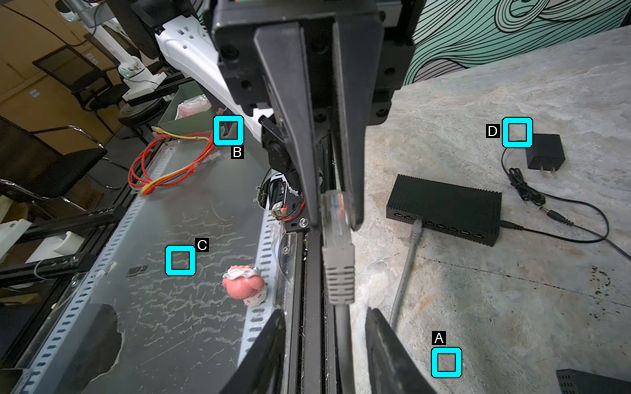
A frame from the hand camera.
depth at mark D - 0.386 metres
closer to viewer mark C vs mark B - mark C
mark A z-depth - 0.233 metres
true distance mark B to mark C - 0.365 metres
